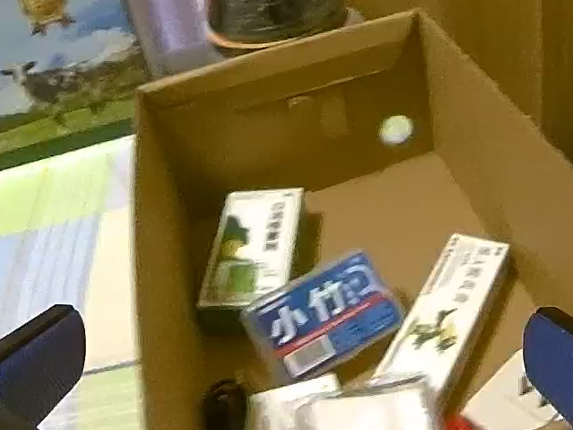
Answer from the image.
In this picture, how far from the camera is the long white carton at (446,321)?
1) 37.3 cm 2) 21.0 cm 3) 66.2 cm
1)
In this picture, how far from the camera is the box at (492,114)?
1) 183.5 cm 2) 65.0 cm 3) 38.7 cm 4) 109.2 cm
3)
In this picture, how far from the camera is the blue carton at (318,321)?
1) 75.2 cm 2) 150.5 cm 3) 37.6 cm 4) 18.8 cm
3)
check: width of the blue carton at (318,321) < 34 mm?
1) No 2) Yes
1)
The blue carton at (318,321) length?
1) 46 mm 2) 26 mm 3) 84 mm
3)
